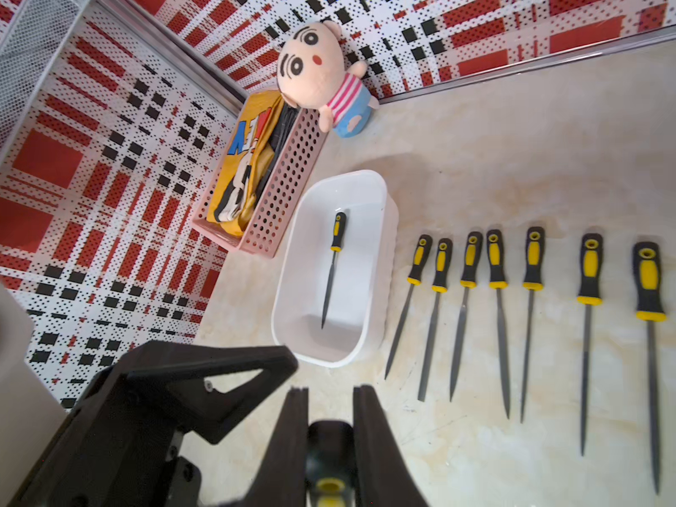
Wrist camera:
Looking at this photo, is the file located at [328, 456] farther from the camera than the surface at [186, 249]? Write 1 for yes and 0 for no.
0
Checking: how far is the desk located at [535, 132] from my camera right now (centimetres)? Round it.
35
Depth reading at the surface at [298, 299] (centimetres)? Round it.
46
